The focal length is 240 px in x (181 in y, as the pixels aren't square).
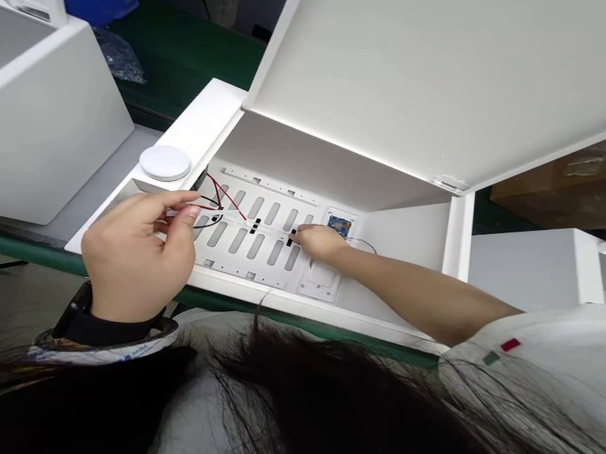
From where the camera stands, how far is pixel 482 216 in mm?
817

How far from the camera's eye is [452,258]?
0.36 meters

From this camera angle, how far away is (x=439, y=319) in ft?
0.85

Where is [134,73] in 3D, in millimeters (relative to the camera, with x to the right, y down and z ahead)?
(-370, -451, 438)

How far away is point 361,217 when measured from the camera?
612 millimetres

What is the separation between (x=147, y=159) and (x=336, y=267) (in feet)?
1.07

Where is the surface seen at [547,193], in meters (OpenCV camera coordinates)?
(0.624, -0.122, 0.736)

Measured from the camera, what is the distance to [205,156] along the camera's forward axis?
24.6cm

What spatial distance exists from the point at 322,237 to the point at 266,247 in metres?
0.13

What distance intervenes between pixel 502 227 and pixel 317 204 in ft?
1.98

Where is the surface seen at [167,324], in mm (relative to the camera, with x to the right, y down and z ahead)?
(-119, 113, 209)

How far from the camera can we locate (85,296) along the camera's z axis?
157mm

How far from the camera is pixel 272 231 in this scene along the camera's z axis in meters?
0.52

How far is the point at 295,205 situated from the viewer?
551 millimetres

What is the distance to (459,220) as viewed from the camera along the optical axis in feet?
1.25

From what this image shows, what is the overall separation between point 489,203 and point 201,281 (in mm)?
885

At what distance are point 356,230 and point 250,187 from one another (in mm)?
280
